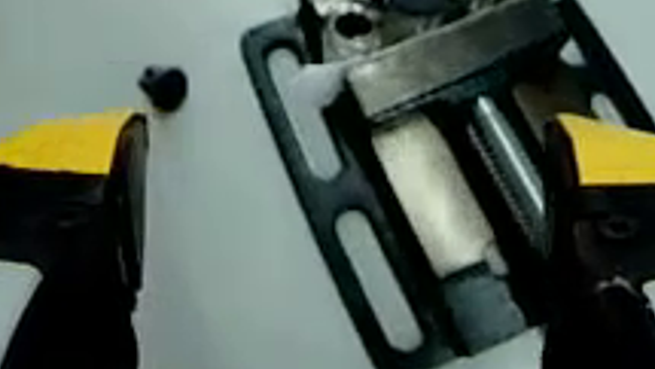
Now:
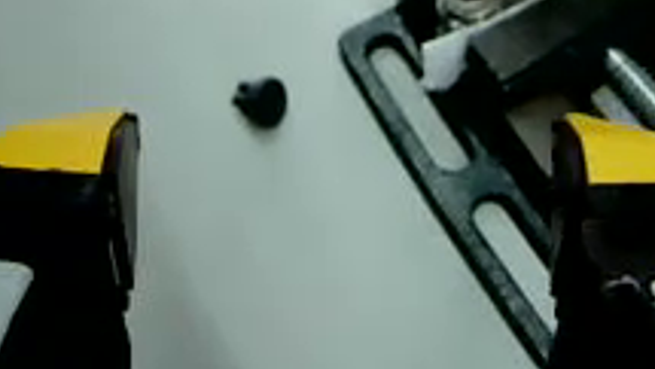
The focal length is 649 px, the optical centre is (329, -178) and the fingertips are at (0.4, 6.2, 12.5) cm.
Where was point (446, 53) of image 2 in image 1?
[321, 80]
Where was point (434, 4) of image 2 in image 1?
[320, 31]
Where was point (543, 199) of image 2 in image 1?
[400, 217]
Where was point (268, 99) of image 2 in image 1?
[170, 86]
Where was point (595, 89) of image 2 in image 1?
[466, 128]
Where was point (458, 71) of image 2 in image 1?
[331, 97]
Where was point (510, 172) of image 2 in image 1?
[374, 189]
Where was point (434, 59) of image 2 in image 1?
[310, 83]
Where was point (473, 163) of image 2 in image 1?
[345, 173]
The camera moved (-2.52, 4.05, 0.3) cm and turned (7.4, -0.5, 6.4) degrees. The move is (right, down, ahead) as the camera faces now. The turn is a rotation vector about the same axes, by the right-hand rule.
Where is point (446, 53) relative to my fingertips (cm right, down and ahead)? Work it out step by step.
Match in image 1: (321, 80)
Lens distortion: significant, but it mostly cancels in the depth
Corrected for the turn = (321, 80) rotated by (-7.4, 0.5, -6.4) degrees = (362, 182)
Disparity in y = 182 − 53 = 129 px
Pixels from centre = 182 − (-178) = 360 px
Depth = (focal length × move down − pixels from centre × move ahead) / disparity = (649 × 4.05 − 360 × 0.3) / 129 = (2628.45 − 108) / 129 = 2520.45 / 129 = 19.5 cm
Right of the camera ≈ 3.7 cm
Down from the camera ≈ 7.3 cm
Offset = (right, down, depth) − fingertips = (3.7, 7.3, 19.5) − (0.4, 6.2, 12.5) = (3.3, 1.1, 7.0) cm
Between the fingers? no
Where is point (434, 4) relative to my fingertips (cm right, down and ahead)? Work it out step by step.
Match in image 1: (320, 31)
Lens distortion: small
Corrected for the turn = (320, 31) rotated by (-7.4, 0.5, -6.4) degrees = (355, 127)
Disparity in y = 127 − 4 = 123 px
Pixels from centre = 127 − (-178) = 305 px
Depth = (focal length × move down − pixels from centre × move ahead) / disparity = (649 × 4.05 − 305 × 0.3) / 123 = (2628.45 − 91.5) / 123 = 2536.95 / 123 = 20.6 cm
Right of the camera ≈ 3.5 cm
Down from the camera ≈ 6.0 cm
Offset = (right, down, depth) − fingertips = (3.5, 6.0, 20.6) − (0.4, 6.2, 12.5) = (3.1, -0.2, 8.1) cm
Between the fingers? no
